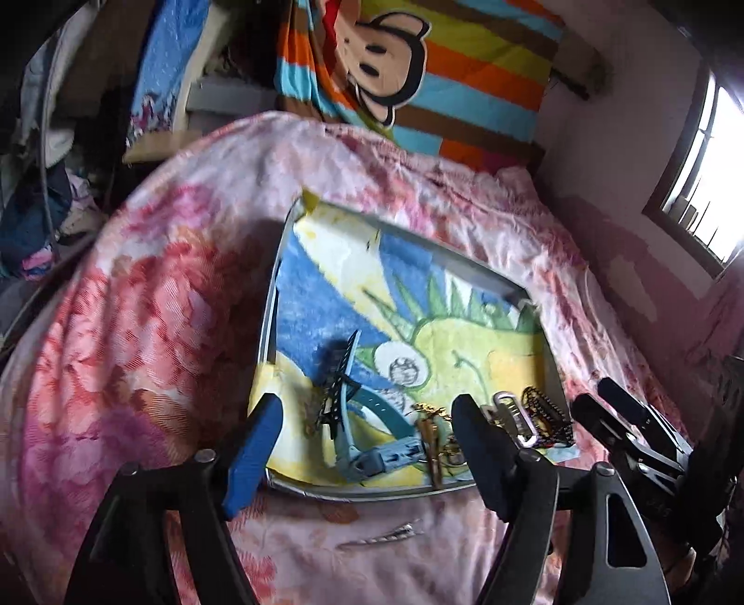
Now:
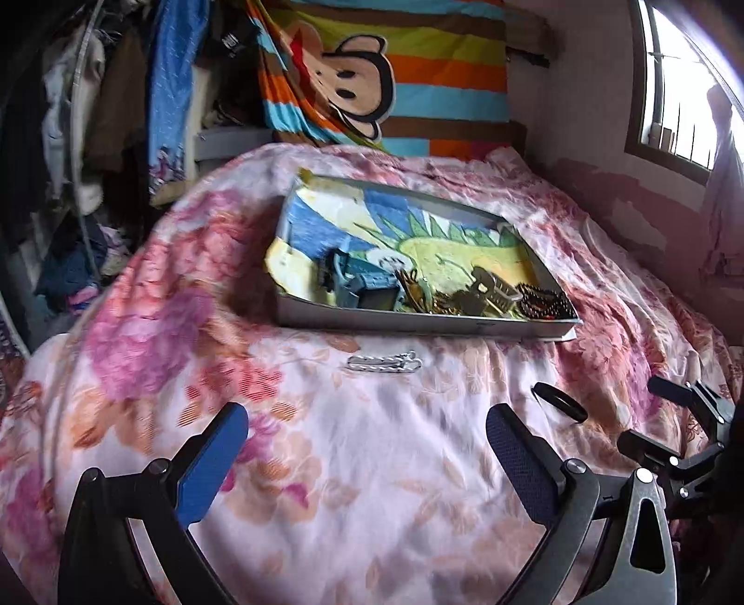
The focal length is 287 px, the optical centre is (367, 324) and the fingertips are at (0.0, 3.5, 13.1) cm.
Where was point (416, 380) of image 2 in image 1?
[414, 549]
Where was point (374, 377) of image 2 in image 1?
[372, 551]
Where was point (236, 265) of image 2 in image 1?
[197, 348]
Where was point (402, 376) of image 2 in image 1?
[401, 544]
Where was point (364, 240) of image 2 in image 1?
[373, 325]
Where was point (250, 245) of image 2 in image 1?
[217, 310]
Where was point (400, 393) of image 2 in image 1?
[398, 571]
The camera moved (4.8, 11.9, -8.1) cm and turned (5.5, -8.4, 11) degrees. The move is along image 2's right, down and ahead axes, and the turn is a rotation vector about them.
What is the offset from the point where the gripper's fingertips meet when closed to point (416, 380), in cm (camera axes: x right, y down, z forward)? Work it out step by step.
Match in image 1: (414, 549)
Lens distortion: too large to triangulate
Depth by eye ≈ 21.2 cm
Right of the camera = (x - centre x) × depth / focal length = (416 - 367) × 21.2 / 287 = 3.6 cm
Down from the camera = (y - centre y) × depth / focal length = (380 - 324) × 21.2 / 287 = 4.1 cm
From the fingertips = (right, down, depth) - fingertips = (3.6, 4.1, 21.2) - (0.0, 3.5, 13.1) = (3.6, 0.6, 8.1) cm
Between the fingers? no
